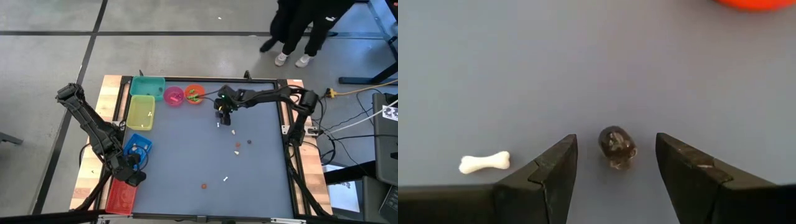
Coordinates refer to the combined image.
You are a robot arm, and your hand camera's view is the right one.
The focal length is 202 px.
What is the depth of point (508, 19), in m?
0.125
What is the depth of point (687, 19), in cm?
12.8
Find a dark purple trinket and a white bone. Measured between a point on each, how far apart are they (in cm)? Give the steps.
Dark purple trinket: at (617, 147), depth ≈ 10.1 cm
White bone: at (483, 163), depth ≈ 10.7 cm
Difference in the image plane ≈ 7.1 cm
Depth difference = 10.7 - 10.1 = 0.6 cm
Total distance = √(difference in the image plane² + depth difference²) = √(7.1² + 0.6²) = 7.1 cm
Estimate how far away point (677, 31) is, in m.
0.127
